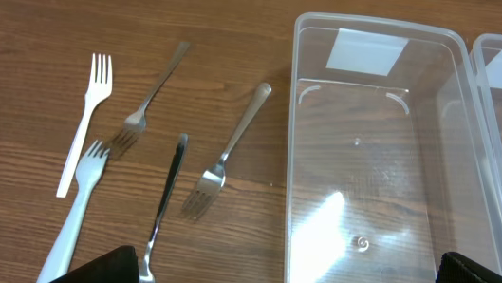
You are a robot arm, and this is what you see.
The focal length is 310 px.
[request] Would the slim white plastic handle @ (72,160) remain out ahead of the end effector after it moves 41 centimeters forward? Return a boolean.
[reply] false
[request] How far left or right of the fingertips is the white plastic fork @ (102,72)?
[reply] left: 23.0 centimeters
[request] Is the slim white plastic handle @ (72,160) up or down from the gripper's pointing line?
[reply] down
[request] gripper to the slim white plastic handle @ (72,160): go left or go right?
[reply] left
